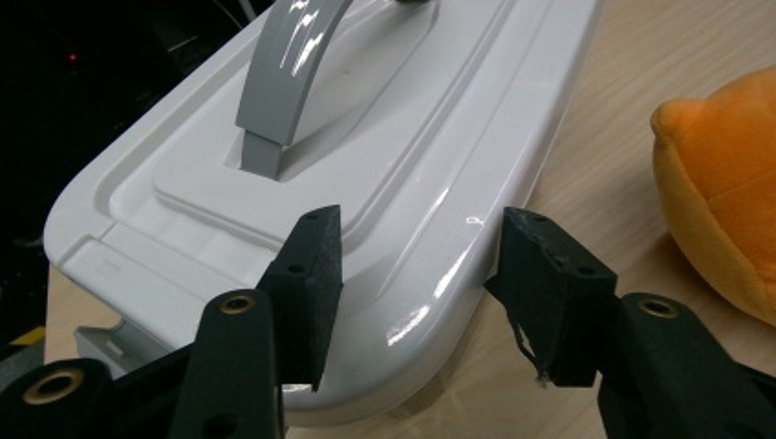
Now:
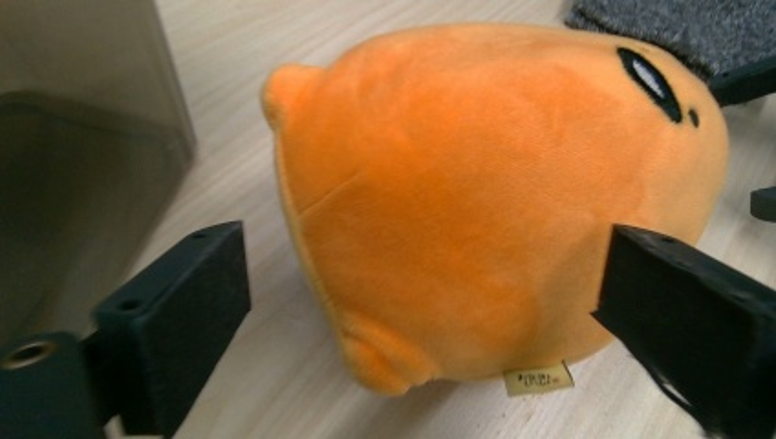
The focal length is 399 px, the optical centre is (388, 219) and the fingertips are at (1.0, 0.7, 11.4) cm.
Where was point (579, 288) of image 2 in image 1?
out of view
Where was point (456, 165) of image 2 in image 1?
out of view
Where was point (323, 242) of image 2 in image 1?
[742, 214]
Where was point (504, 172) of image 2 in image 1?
out of view
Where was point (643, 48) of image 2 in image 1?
out of view
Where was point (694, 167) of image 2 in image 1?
out of view
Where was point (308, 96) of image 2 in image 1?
[707, 118]
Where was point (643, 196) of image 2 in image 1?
out of view
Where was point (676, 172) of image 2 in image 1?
out of view
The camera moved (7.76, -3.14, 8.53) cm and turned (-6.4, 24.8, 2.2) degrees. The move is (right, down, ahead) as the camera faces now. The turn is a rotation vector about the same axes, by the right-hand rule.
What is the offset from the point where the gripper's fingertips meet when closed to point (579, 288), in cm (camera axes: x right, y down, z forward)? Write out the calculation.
Match in image 1: out of view, so can't triangulate
Depth by eye ~ 9.7 cm
Right of the camera = (x - centre x) * depth / focal length = (579 - 388) * 9.7 / 399 = 4.6 cm
Down from the camera = (y - centre y) * depth / focal length = (288 - 219) * 9.7 / 399 = 1.7 cm
From the fingertips = (right, down, depth) - fingertips = (4.6, 1.7, 9.7) - (1.0, 0.7, 11.4) = (3.6, 1.0, -1.7) cm
Would the fingertips close on that exact spot? maybe
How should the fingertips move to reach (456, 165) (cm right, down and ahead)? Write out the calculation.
Match in image 1: out of view, so can't triangulate
Depth by eye ~ 9.5 cm
Right of the camera = (x - centre x) * depth / focal length = (456 - 388) * 9.5 / 399 = 1.6 cm
Down from the camera = (y - centre y) * depth / focal length = (165 - 219) * 9.5 / 399 = -1.3 cm
From the fingertips = (right, down, depth) - fingertips = (1.6, -1.3, 9.5) - (1.0, 0.7, 11.4) = (0.6, -2.0, -1.9) cm
Would the fingertips close on that exact spot? no
